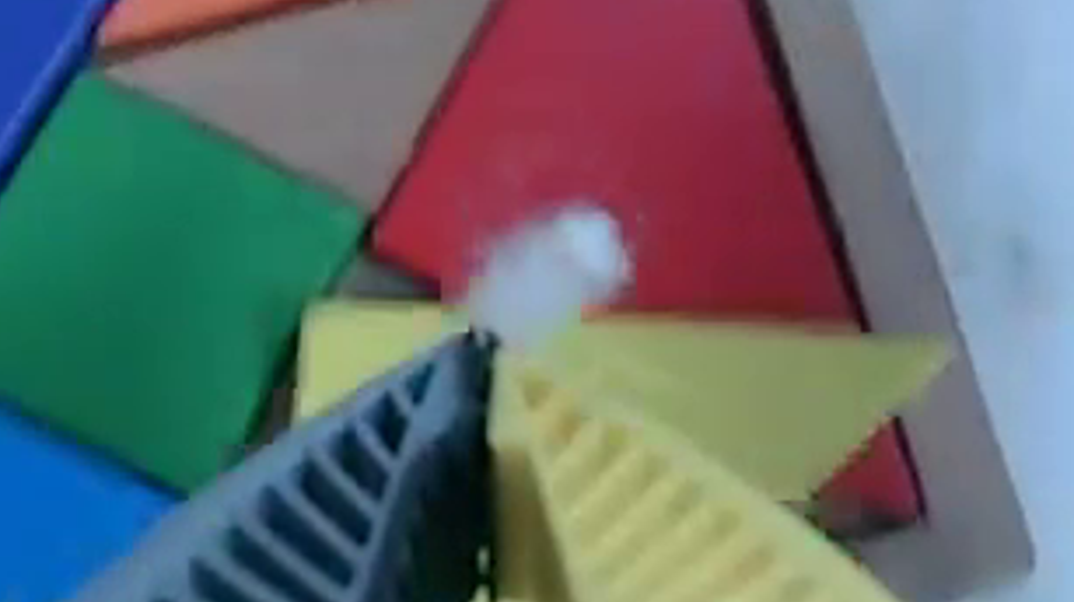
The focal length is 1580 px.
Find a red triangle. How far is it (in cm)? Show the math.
Pixel: (617, 75)
Endpoints: (412, 157), (755, 36)
Span in the image = √((755 − 412)² + (157 − 36)²) = 364 px
Real span ≈ 4.2 cm
Distance from the camera = focal length × real span / span in the image = 1580 × 4.2 / 364 = 18.2 cm
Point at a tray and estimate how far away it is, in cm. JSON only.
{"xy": [844, 19], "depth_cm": 18.3}
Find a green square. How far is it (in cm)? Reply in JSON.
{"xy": [145, 267], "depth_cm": 16.8}
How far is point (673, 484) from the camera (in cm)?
11.0
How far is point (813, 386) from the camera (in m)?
0.172
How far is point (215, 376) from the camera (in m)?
0.166
